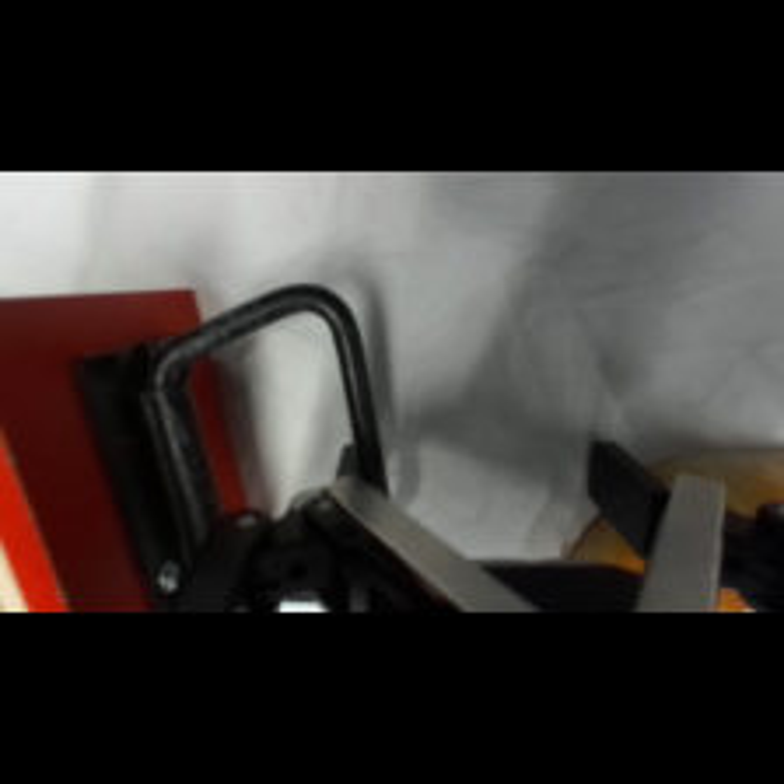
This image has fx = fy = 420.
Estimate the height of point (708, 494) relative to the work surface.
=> 2.0 inches.
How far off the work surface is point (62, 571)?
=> 3.1 inches.
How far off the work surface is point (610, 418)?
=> 0.0 inches.
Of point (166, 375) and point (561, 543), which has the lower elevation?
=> Point (561, 543).
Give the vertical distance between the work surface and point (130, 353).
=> 1.7 inches.
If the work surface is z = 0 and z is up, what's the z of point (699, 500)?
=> 2.2 inches.
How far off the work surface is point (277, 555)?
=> 2.8 inches.
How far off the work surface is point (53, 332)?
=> 2.4 inches.
